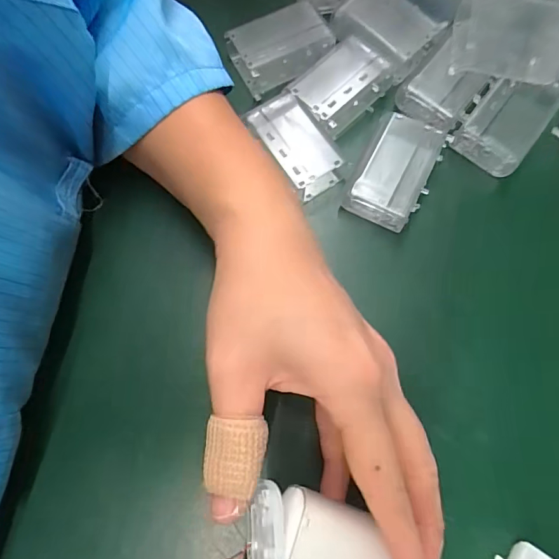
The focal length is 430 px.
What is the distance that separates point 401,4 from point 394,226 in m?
0.14

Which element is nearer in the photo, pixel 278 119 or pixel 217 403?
pixel 217 403

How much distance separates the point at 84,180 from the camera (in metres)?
0.23

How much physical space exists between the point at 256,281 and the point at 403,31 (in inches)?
7.52

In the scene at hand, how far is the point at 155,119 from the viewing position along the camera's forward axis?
19.5cm

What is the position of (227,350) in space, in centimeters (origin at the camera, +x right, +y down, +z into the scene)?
(-1.9, 2.6, 16.0)

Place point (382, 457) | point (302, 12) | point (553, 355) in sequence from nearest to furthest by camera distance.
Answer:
point (382, 457) < point (553, 355) < point (302, 12)

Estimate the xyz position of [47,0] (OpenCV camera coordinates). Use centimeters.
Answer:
(-8.0, -9.7, 14.9)

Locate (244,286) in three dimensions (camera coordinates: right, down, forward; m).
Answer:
(-0.013, 0.003, 0.163)

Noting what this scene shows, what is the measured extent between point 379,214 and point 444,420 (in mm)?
112

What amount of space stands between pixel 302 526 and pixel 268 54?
0.776ft

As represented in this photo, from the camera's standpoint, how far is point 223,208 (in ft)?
0.58

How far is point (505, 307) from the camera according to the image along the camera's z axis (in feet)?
0.78

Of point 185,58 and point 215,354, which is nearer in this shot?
point 215,354

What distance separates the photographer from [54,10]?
5.98 inches

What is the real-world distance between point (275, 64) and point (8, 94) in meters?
0.15

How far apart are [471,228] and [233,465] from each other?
0.608ft

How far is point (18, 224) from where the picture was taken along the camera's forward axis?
0.18 m

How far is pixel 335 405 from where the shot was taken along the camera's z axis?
5.81 inches

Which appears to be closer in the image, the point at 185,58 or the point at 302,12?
the point at 185,58

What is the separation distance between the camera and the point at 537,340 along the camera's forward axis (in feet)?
0.75

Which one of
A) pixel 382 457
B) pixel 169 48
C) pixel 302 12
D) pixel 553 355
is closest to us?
pixel 382 457

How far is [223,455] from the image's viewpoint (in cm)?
15.2
